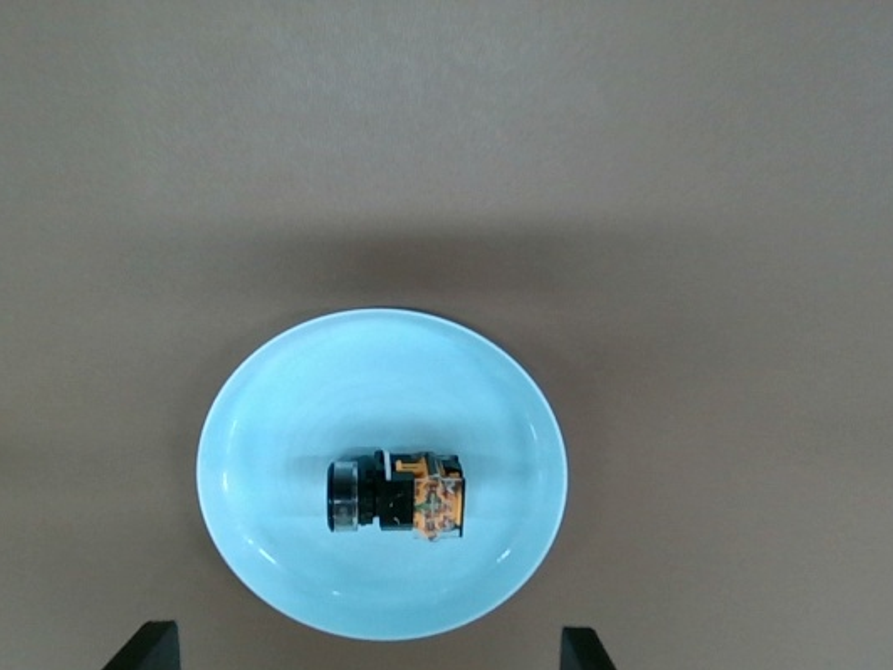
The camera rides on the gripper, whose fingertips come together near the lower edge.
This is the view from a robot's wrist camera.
(1) How far across, left or right, is the orange switch at (400,497) from the jaws?
Solution: Best guess: 0.003 m right.
(2) Ignoring left-right and up-down, how far ahead of the fingers along the gripper's pointing direction is the orange switch at (400,497)?
Solution: 0.148 m ahead.
